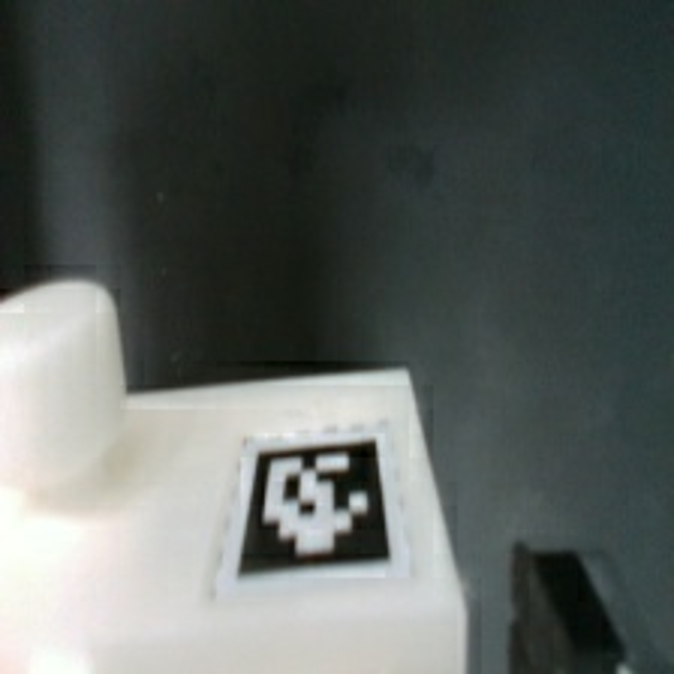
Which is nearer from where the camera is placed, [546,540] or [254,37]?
[254,37]

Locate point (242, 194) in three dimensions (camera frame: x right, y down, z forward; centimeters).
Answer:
(-2.9, -2.2, 13.8)

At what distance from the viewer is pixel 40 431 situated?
68 mm

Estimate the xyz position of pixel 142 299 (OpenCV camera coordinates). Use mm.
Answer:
(-60, -5, 143)

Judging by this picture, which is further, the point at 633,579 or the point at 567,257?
the point at 633,579

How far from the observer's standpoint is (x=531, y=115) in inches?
5.31

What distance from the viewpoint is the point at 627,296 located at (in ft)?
0.477

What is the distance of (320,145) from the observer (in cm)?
13.5

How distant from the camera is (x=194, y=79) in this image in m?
0.131

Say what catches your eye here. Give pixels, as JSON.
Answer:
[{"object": "tray", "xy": [302, 497]}]

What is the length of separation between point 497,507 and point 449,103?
0.076 m

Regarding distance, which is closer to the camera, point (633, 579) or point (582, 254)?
point (582, 254)

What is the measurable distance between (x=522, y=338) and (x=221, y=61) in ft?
0.328

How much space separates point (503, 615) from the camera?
0.548ft

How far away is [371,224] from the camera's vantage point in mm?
140

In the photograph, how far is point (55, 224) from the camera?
0.454 ft

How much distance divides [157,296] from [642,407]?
15.3cm
